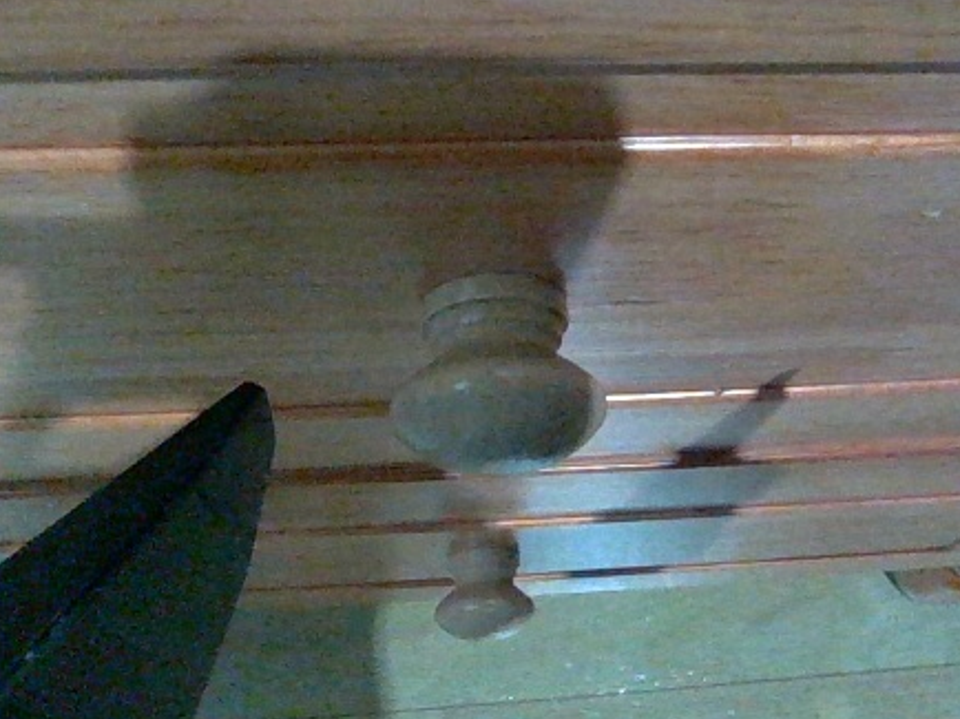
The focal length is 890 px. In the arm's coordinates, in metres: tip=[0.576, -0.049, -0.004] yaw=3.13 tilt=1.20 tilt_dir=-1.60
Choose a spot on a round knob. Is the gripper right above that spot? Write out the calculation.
Round knob: pixel (496, 399)
Going straight down, the gripper lands at: (620, 424)
Error right in the image ≈ -0.014 m
Error up in the image ≈ -0.004 m
Image right, in the arm's axes = (cos(yaw), sin(yaw)) = (cos(3.13), sin(3.13)) = (-1.000, 0.012)
Image up, in the arm's axes = (-sin(yaw), cos(yaw)) = (-0.012, -1.000)
Move = error right × image right + error up × image up = -0.014 × (-1.000, 0.012) + (-0.004) × (-0.012, -1.000) = (0.014, 0.004) m
Goal = tip + move = (0.576, -0.049) + (0.014, 0.004) = (0.590, -0.045) m
Length of the move = √(0.014² + 0.004²) = 0.015 m
Lined up (within 0.02 m)? 0.015 < 0.02, so yes
